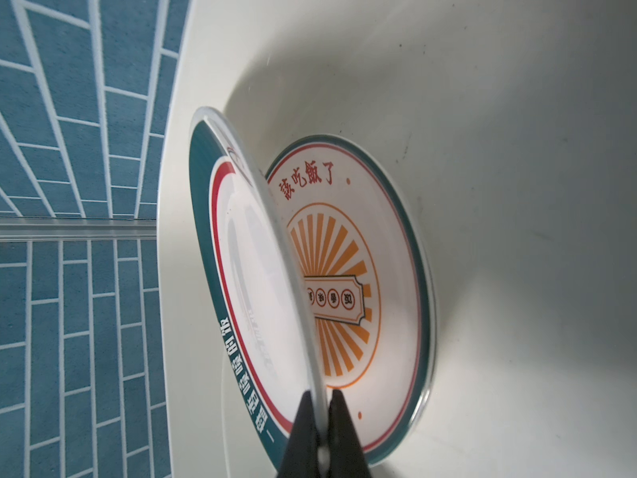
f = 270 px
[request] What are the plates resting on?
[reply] A white surface
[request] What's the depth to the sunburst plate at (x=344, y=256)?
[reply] Depth: 15.6 cm.
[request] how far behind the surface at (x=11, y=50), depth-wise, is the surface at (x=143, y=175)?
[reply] Around 20.5 cm, I think.
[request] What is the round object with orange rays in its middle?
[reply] It is a plate with a sunburst design.
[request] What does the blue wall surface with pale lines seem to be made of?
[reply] Brick or tile
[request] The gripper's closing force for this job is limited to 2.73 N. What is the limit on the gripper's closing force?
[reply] 2.73 N
